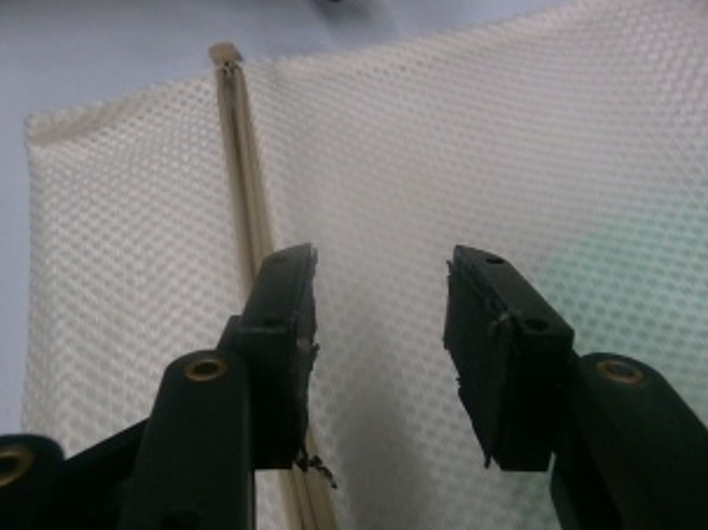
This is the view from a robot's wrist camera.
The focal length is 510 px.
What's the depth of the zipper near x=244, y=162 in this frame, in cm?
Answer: 17.5
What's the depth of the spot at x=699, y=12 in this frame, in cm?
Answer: 19.0
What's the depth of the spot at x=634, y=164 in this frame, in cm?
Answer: 17.2
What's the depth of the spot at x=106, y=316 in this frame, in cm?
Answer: 15.2
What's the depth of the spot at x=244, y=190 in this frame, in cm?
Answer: 17.0
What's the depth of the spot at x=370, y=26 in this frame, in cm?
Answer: 20.9
